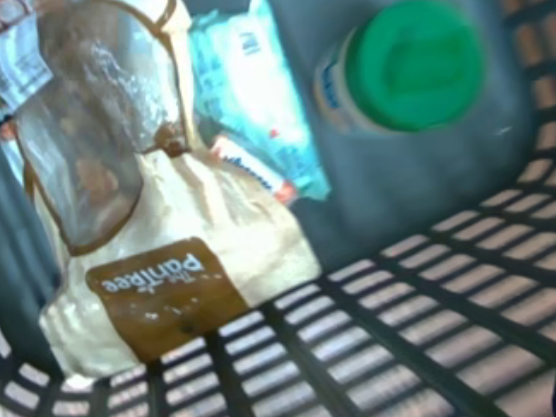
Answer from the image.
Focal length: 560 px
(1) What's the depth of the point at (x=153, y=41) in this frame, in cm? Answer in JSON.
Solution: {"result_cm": 26.7}
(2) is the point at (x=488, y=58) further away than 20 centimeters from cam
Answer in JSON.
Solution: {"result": true}
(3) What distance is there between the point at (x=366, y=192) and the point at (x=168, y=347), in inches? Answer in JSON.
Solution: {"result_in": 6.2}
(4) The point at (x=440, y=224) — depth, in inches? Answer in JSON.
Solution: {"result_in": 13.9}
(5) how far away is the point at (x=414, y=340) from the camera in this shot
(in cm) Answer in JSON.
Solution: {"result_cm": 24.6}
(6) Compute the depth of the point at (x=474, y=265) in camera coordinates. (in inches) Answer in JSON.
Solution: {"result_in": 11.4}
